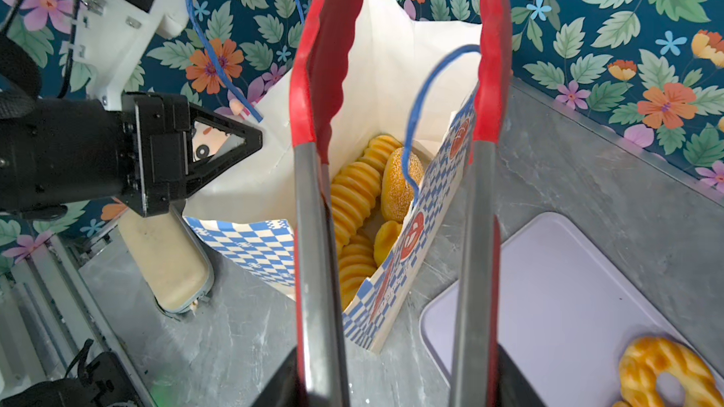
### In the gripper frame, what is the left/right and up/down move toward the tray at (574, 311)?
right 24.1 cm, down 27.3 cm

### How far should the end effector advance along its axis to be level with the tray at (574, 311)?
~25.6 cm

